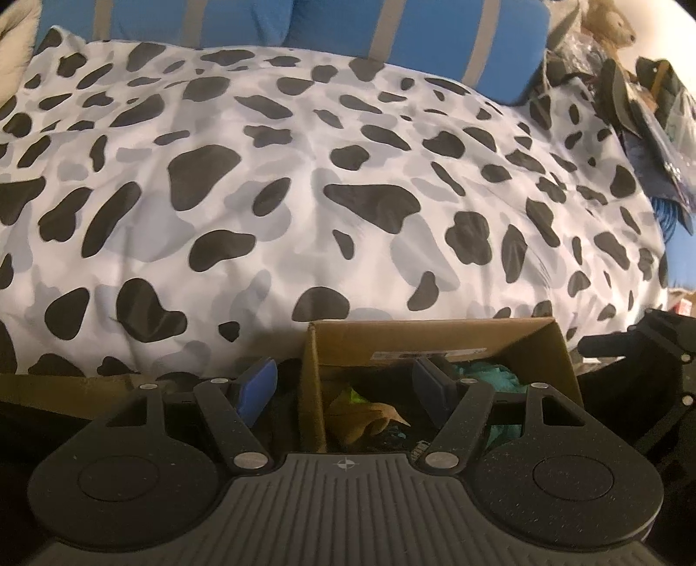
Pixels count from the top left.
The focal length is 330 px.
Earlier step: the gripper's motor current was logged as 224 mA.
1. Estimate the distance between the camera and the spot at pixel (277, 252). [meters]
Around 0.278 metres
2. How far off is the tan plush @ (370, 418) from the spot at pixel (439, 290) (meters)?
Around 0.144 metres
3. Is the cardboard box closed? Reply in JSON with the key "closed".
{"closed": false}
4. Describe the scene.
A bed or similar surface is covered with a white sheet patterned in black and grey cow-like spots, with blue striped cushions along the back. In front of it is an open cardboard box holding assorted items, including something teal. A dark gripper with two blue-tipped fingers fills the bottom of the view, and a tan plush and other clutter sit at the upper right.
5. Is the tan plush @ (370, 418) more distant from the camera than 0.2 metres? Reply YES or NO.
YES
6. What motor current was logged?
224 mA
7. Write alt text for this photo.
A dark gripper in front of an open cardboard box beside a cow-print sheet with blue cushions.
8. How far is the spot at pixel (439, 290) from me, looking through this camera (meters)?
Around 0.319 metres
